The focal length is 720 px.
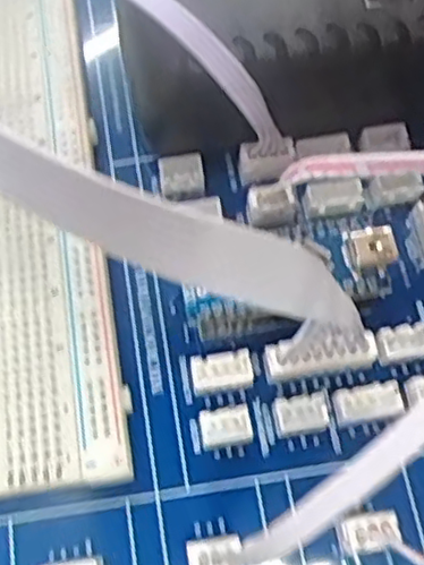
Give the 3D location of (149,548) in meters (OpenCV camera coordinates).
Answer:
(-0.013, 0.054, 0.151)

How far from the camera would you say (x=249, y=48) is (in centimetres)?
14.6

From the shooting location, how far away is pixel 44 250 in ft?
0.525

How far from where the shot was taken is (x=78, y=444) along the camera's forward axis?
0.148 metres

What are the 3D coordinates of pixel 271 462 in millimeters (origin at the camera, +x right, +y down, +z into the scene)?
(13, 38, 157)

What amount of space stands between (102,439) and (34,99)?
0.084 metres

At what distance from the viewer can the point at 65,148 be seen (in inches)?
6.67

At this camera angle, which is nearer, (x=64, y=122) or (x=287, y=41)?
(x=287, y=41)

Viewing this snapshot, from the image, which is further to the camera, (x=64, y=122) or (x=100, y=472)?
(x=64, y=122)

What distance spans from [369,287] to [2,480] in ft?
0.281

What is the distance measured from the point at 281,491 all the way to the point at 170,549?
2.6cm

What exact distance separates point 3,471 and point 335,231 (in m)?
0.086

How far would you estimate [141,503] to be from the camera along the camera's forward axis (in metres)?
0.154

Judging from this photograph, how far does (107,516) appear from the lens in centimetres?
15.3

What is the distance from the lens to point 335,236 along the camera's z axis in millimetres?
159

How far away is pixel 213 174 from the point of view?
0.574 ft

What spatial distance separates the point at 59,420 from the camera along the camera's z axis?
149 millimetres

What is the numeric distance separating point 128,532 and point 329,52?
0.355 feet

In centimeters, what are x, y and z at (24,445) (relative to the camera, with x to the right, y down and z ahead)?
(-3.9, 3.3, 14.8)

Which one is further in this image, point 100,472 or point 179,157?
point 179,157

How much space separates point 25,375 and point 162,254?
0.059 metres
